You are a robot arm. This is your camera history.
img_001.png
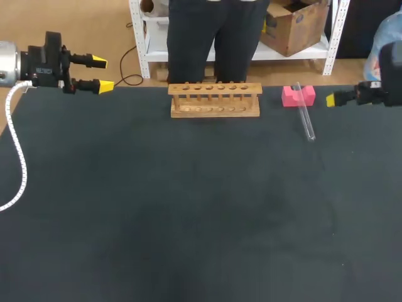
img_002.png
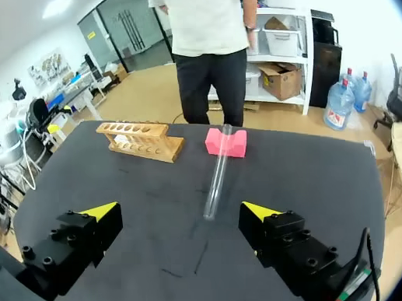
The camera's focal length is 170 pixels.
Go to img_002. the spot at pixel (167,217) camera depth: 283 mm.
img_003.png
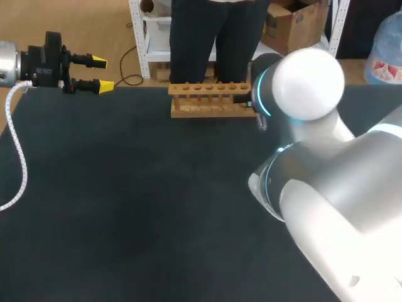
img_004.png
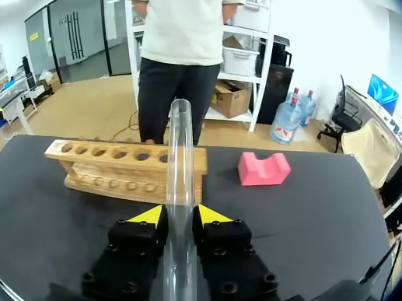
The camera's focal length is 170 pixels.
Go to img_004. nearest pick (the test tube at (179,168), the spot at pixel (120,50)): The test tube at (179,168).
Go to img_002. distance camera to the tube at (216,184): 304 mm.
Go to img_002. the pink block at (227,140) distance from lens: 342 mm.
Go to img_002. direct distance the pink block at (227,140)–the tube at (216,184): 94 mm.
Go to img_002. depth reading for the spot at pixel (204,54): 668 mm.
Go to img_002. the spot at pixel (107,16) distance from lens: 2457 mm.
